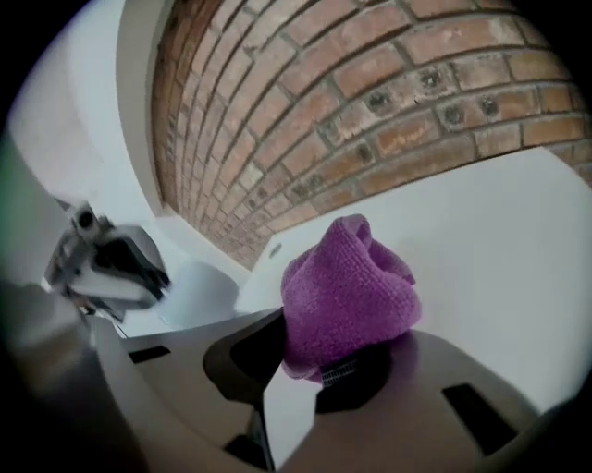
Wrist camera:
1. how far away is the spot at <307, 213> from the spot at <184, 266>
[A] 56 cm
[B] 113 cm
B
2. What's the camera depth reading for the spot at <184, 266>?
[A] 178 cm
[B] 93 cm
B
3. What's the camera's distance to the spot at <198, 174>?
[A] 45 cm
[B] 21 cm
A
4. If I'm looking through this camera, how far away is the spot at <181, 200>?
[A] 70 cm
[B] 46 cm
[C] 165 cm
[D] 108 cm
A
5. is the spot at <246, 311> closer than 20 cm to the camera
[A] Yes
[B] No
B
6. What's the distance between the spot at <181, 200> and the spot at <286, 156>?
[A] 42 cm
[B] 159 cm
[C] 82 cm
C
7. The spot at <307, 213> farther than the spot at <271, 303> by?
[A] 6 cm
[B] 27 cm
[C] 16 cm
[D] 10 cm
D
